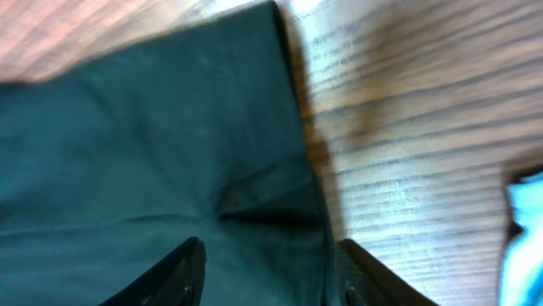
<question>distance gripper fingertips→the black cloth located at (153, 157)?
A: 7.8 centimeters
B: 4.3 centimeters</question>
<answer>A</answer>
